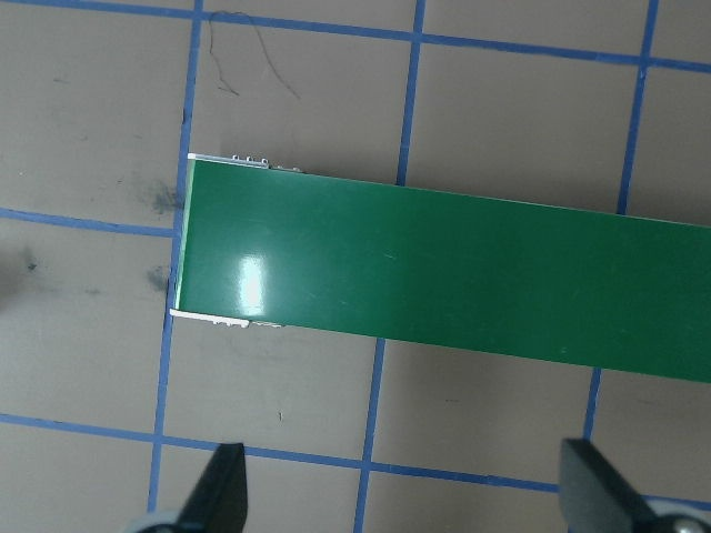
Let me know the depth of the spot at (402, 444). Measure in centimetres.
I'd say 57.8 cm.
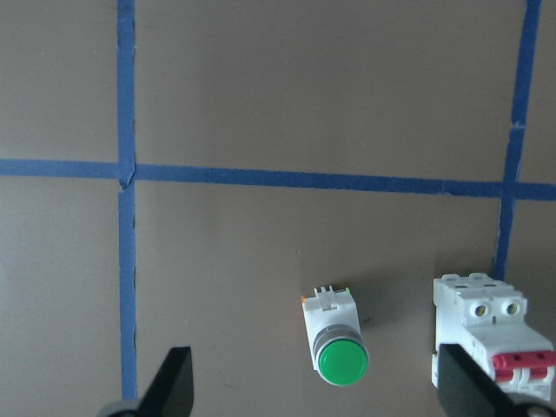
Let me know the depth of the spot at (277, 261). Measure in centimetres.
I'd say 25.3 cm.
